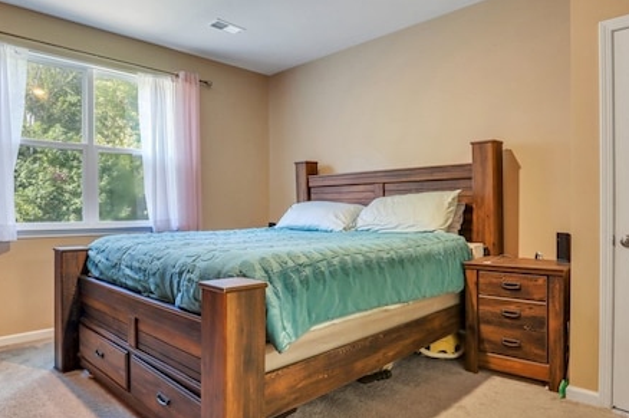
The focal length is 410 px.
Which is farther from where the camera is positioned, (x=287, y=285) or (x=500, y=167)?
(x=500, y=167)

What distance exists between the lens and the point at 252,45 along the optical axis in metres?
4.19

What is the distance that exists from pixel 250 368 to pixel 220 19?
3.13 meters

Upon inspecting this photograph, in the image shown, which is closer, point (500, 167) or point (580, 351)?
point (580, 351)

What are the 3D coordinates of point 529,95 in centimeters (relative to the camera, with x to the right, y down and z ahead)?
(158, -83, 294)

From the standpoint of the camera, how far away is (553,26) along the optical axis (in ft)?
9.22

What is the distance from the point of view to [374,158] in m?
4.03

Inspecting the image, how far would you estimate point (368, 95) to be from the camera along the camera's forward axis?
406 centimetres

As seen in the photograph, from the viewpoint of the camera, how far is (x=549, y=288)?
2.31 metres

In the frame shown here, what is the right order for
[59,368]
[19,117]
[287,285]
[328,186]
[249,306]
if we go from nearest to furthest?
[249,306], [287,285], [59,368], [19,117], [328,186]

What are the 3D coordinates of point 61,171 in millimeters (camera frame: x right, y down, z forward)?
(-2187, -323, 3731)

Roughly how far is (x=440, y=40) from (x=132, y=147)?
3027mm

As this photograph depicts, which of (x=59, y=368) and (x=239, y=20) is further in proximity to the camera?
(x=239, y=20)

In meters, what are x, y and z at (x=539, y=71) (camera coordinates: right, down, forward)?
(1.62, -0.99, 2.89)

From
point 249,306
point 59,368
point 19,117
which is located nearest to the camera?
point 249,306

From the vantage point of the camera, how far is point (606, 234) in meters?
2.08

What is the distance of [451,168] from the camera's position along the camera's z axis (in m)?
3.29

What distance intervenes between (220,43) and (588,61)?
10.6 feet

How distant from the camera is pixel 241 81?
4.93 metres

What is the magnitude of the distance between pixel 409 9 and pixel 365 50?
2.55 ft

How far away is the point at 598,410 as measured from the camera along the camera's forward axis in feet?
6.73

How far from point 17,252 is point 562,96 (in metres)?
4.29

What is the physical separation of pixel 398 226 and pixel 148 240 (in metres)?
1.73
